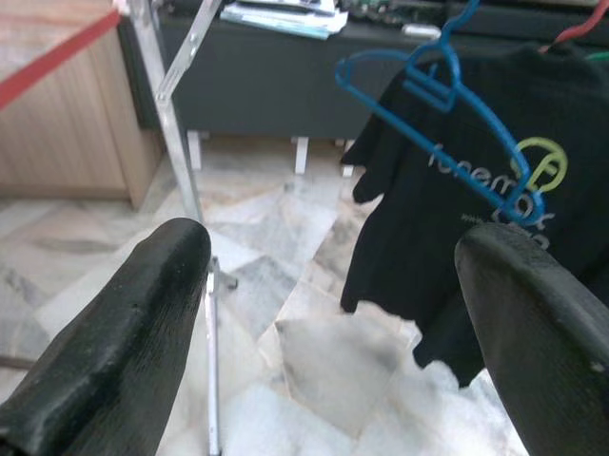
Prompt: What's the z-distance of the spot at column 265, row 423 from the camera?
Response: 32.3 inches

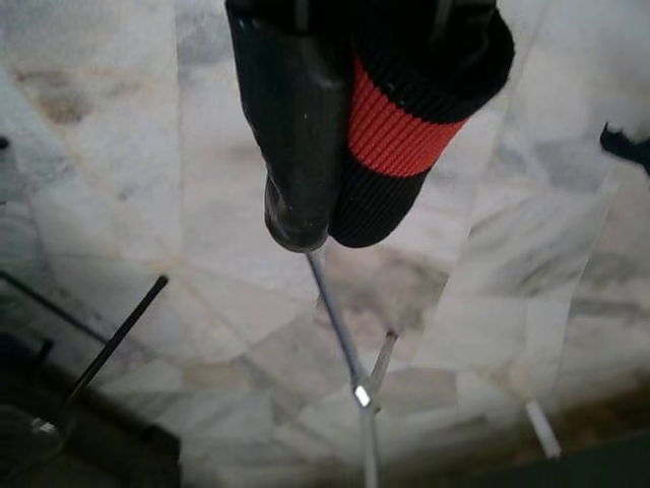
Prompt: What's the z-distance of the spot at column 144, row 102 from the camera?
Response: 28.3 inches

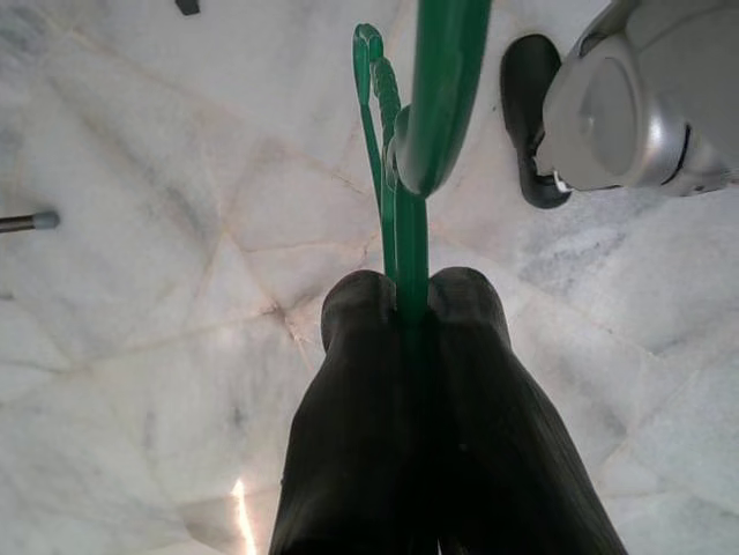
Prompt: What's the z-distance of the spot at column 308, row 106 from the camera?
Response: 22.3 inches

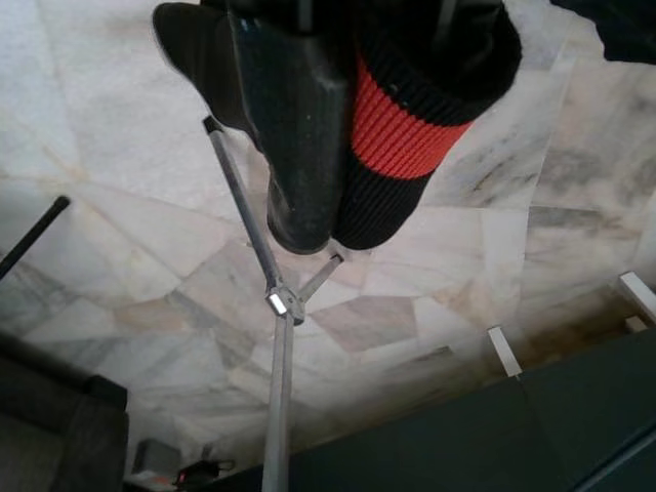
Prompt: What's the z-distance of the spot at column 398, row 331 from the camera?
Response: 47.0 inches

